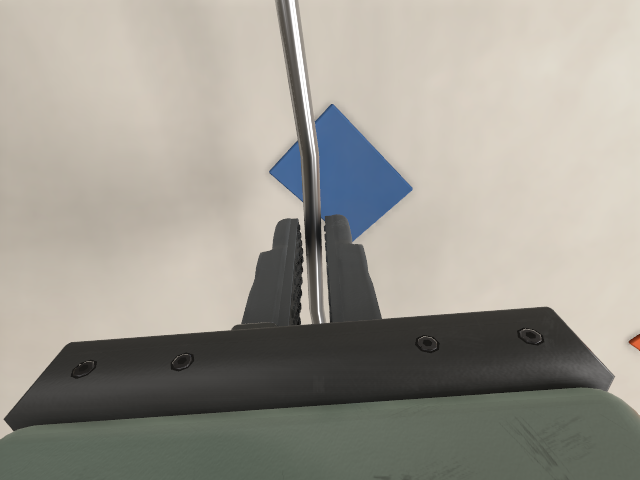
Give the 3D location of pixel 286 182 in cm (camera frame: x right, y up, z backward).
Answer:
(-2.3, 3.9, -22.9)

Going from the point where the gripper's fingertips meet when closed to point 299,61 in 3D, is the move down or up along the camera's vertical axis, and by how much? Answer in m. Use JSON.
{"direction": "up", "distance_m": 0.061}

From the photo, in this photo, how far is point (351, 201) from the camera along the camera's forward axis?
0.779 ft

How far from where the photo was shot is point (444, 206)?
245 mm

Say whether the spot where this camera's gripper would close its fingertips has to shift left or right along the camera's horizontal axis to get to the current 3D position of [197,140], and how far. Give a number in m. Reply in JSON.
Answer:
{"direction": "left", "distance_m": 0.075}

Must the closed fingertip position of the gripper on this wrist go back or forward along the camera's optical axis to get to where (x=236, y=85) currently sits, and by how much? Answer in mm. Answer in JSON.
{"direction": "forward", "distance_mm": 38}

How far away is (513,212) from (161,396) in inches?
10.09

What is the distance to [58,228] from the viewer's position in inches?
9.62

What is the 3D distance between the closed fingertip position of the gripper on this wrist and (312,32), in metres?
0.116

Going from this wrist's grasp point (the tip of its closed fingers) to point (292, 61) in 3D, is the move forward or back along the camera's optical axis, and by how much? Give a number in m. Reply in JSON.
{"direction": "back", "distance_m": 0.044}

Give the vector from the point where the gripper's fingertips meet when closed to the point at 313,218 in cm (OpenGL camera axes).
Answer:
(0.0, 0.7, 1.3)

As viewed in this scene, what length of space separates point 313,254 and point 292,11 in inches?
3.74

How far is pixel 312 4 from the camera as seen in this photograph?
18.3 centimetres

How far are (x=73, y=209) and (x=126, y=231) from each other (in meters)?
0.036

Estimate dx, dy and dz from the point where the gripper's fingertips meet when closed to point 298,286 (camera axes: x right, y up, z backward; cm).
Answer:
(-0.5, -1.9, 3.8)

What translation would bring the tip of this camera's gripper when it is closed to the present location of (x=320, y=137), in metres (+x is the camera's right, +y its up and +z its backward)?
(0.003, 0.062, -0.051)

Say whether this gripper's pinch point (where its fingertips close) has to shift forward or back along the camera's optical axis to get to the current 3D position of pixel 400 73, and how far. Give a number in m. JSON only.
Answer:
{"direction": "forward", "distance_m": 0.037}

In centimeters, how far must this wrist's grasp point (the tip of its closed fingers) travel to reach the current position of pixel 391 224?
10.3

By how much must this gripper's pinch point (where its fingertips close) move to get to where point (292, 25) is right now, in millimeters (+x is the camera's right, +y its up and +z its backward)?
(-6, 70, 49)

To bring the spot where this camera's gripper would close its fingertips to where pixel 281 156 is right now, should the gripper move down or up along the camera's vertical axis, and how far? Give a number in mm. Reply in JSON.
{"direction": "up", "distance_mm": 52}
